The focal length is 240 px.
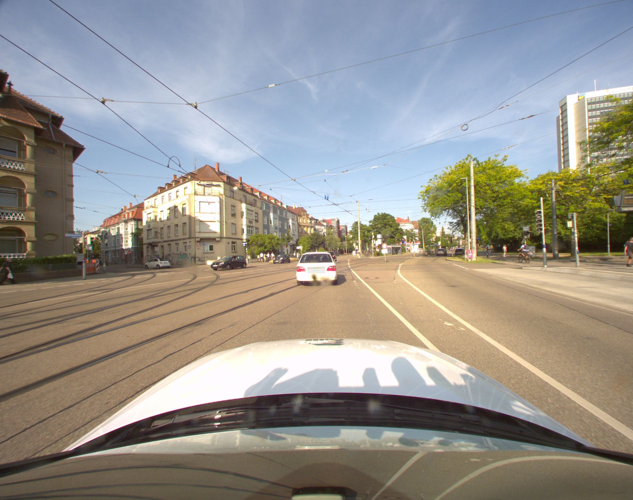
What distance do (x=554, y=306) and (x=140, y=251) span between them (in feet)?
237

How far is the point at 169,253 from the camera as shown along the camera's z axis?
148 feet

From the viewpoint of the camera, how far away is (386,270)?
16933mm

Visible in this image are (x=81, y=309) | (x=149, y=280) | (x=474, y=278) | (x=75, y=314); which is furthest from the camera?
(x=149, y=280)

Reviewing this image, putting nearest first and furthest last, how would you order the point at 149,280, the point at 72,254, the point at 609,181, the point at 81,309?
the point at 81,309 → the point at 149,280 → the point at 72,254 → the point at 609,181

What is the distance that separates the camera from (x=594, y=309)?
560 cm

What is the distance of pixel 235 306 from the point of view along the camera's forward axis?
6.73 meters

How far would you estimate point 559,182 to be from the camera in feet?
84.9

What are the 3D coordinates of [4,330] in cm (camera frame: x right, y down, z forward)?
(-666, 171, 497)

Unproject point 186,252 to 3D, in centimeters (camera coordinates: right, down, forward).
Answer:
(-2337, 67, 4120)

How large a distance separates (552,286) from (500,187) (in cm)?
2410

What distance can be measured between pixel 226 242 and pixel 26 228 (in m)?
24.0

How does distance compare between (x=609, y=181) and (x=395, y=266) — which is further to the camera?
(x=609, y=181)

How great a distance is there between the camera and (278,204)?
69.1 m

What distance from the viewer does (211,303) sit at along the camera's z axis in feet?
23.3

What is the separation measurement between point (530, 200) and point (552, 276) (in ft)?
69.0

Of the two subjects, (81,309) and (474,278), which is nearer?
(81,309)

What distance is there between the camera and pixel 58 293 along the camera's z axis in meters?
10.5

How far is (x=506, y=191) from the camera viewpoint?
28430 mm

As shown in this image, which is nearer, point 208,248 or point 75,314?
point 75,314

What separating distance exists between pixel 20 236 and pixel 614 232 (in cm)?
7398

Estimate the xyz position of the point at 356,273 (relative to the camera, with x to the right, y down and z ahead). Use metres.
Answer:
(2.34, 1.57, 15.35)

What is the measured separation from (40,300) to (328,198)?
49.5 feet
